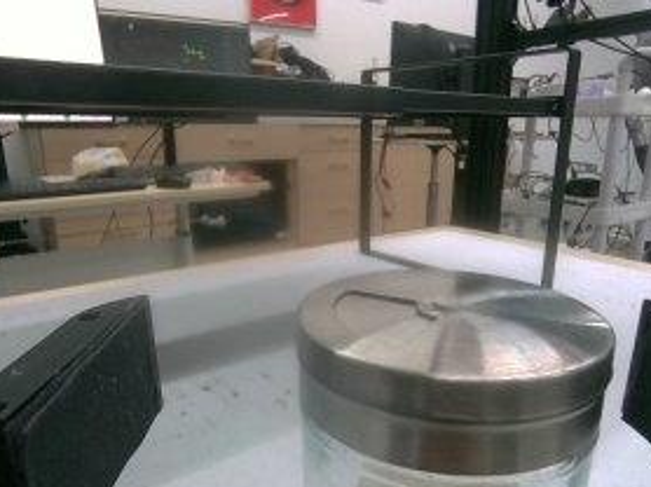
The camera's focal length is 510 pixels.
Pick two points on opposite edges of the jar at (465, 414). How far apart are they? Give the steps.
Physical size ≈ 4.2 cm
Edges: (303, 414), (600, 414)
Size in pixels = 600 - 303 = 297 px
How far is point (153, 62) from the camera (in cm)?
154.8
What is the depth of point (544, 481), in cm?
6.8
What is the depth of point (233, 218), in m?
2.816
